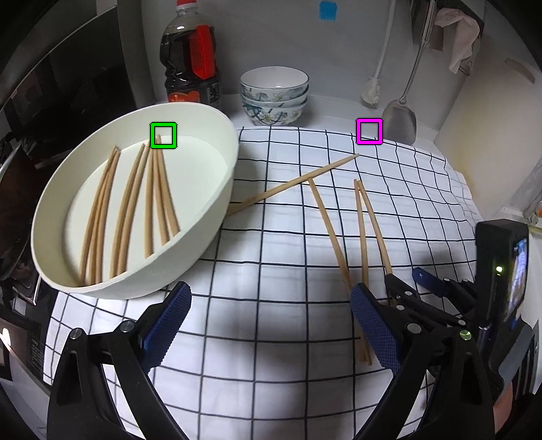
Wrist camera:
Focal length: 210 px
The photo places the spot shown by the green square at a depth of 287 mm.
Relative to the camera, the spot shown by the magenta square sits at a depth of 391 mm.
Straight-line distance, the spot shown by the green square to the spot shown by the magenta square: 416 mm.
